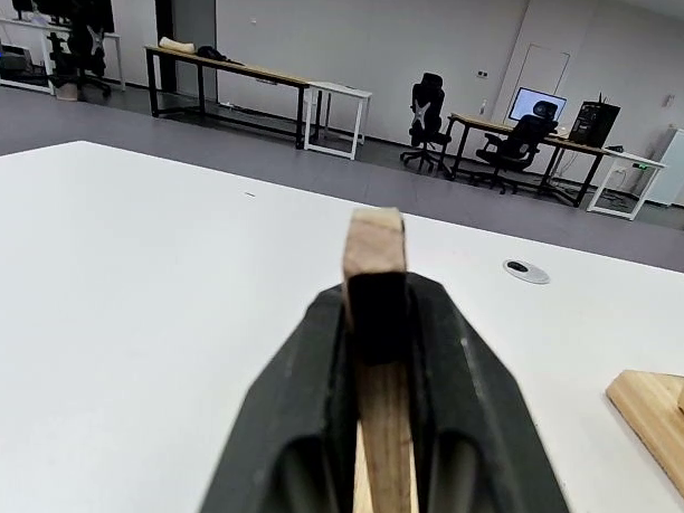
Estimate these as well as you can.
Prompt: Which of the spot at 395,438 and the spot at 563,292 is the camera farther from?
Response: the spot at 563,292

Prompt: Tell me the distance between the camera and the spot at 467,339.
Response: 2.6 inches

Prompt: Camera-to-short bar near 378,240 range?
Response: 2.9 inches

